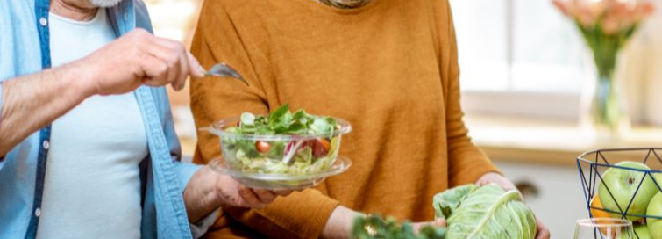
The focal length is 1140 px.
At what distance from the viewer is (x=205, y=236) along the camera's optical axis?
216cm

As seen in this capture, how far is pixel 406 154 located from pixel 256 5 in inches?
15.9

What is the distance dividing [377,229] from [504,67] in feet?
8.17

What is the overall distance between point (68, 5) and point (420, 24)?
72cm

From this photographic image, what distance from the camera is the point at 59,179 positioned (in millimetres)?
1812

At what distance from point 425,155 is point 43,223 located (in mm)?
776

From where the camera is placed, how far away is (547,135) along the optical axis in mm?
3314

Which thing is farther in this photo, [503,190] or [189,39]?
[189,39]

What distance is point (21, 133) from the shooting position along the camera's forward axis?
5.10 ft

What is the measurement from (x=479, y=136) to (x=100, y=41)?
1.65 m

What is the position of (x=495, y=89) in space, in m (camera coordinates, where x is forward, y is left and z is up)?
(3.65, -0.52, 0.10)

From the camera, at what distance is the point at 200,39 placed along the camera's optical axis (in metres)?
2.17

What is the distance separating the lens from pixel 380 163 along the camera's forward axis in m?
2.18

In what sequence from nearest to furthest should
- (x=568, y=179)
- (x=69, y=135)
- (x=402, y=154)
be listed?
(x=69, y=135) < (x=402, y=154) < (x=568, y=179)

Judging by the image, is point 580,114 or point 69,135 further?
point 580,114

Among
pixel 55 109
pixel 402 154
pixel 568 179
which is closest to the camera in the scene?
pixel 55 109

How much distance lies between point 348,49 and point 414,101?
16 centimetres

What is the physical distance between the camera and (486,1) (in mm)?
3624

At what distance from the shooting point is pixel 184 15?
3.46 m

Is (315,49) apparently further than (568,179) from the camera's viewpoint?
No

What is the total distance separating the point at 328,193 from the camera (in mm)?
2139

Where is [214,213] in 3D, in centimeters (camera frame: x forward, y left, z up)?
(208, 21, -17)

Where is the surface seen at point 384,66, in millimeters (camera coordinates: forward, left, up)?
(2197, -103, 102)
